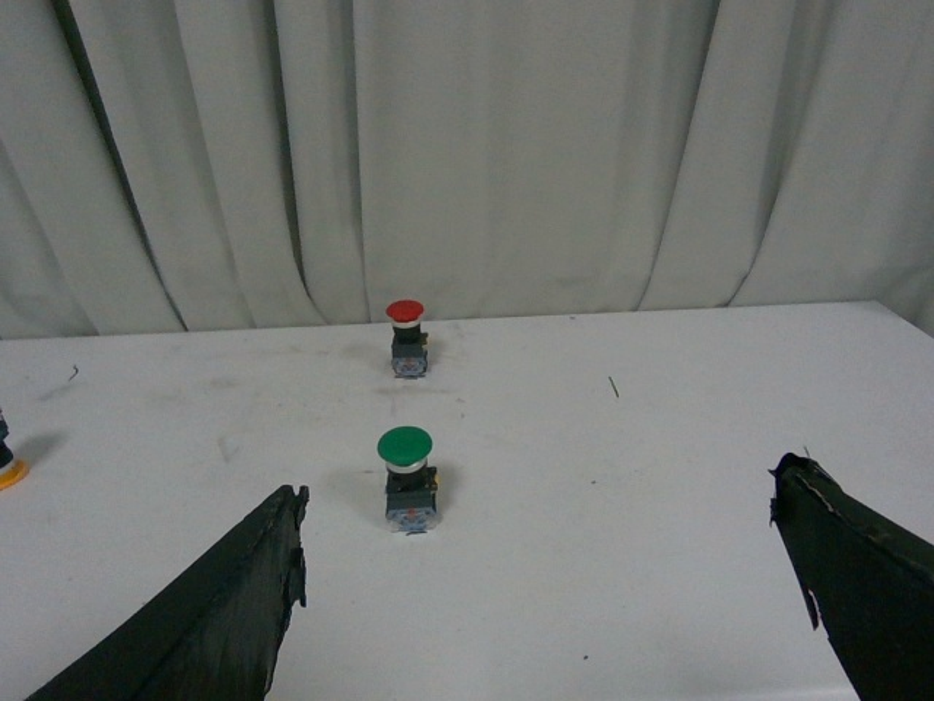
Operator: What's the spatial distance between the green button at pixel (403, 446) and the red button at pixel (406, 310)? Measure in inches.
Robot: Looks like 8.1 inches.
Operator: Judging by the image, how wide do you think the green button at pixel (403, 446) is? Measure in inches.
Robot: I'd put it at 1.5 inches.
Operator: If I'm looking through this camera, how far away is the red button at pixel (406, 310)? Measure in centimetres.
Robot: Maybe 58.7 centimetres.
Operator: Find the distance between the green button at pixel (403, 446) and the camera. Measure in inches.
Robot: Roughly 16.2 inches from the viewpoint.
